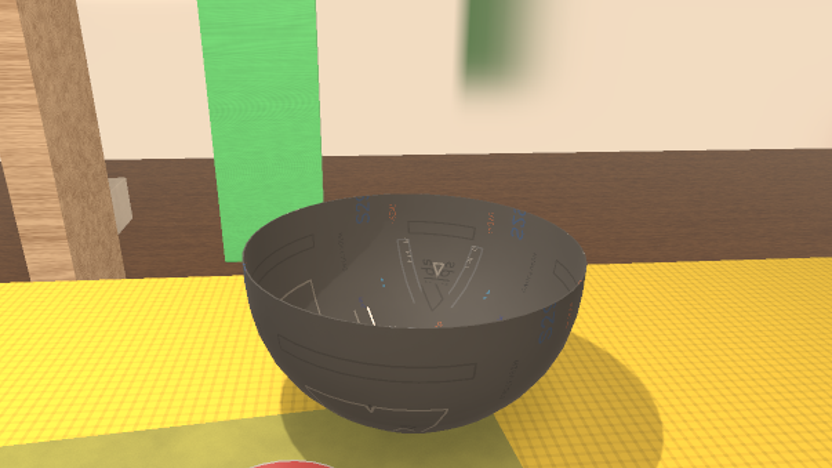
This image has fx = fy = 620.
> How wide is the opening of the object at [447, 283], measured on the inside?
Approx. 230 mm
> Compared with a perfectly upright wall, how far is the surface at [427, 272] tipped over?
Approx. 29°
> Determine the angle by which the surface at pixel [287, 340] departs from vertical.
Approx. 6°
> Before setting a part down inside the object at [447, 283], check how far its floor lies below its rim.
Approx. 105 mm
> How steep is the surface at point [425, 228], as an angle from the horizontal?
Approx. 82°
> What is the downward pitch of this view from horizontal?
Approx. 21°
